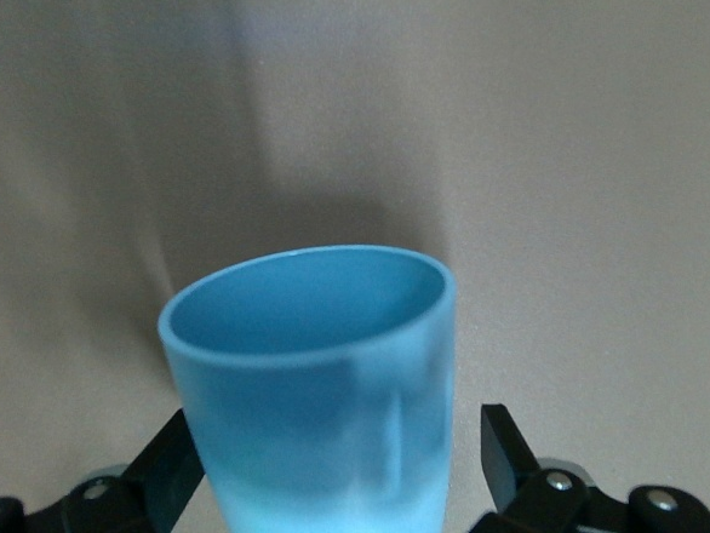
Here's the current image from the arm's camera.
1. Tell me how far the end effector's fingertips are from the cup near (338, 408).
Estimated at 6.2 centimetres.
